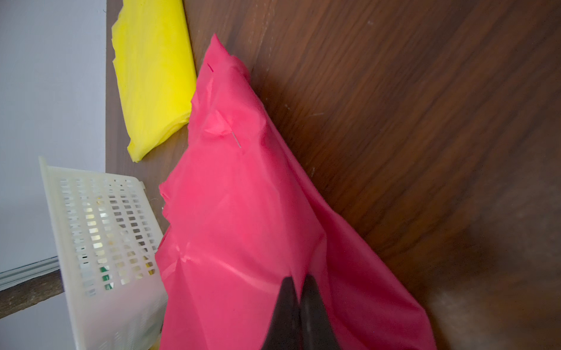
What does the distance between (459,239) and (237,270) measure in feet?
0.378

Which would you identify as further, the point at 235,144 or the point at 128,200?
the point at 128,200

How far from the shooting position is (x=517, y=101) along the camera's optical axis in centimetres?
6.7

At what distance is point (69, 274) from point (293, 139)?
0.259 metres

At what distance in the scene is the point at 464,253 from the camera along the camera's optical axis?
3.21 inches

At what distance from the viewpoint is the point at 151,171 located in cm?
32.1

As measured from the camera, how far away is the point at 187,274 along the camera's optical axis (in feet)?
0.551

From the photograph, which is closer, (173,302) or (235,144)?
(235,144)

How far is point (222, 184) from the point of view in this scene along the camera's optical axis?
0.136 m

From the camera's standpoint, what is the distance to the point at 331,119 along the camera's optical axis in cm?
11.4

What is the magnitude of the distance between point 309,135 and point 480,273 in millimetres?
98

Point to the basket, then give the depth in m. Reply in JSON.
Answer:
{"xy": [98, 231], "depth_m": 0.255}

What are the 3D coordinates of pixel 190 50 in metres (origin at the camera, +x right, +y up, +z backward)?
(-0.088, 0.115, -0.200)

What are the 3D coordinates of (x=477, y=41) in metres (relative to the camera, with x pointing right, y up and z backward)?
(0.073, 0.047, -0.072)

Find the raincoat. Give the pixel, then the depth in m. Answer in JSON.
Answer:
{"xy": [243, 227], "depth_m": 0.121}

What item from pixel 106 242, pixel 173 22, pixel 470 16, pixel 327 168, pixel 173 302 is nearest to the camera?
pixel 470 16

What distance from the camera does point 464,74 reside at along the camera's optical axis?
76 mm

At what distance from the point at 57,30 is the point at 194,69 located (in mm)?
384

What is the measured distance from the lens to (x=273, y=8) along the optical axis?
0.427ft
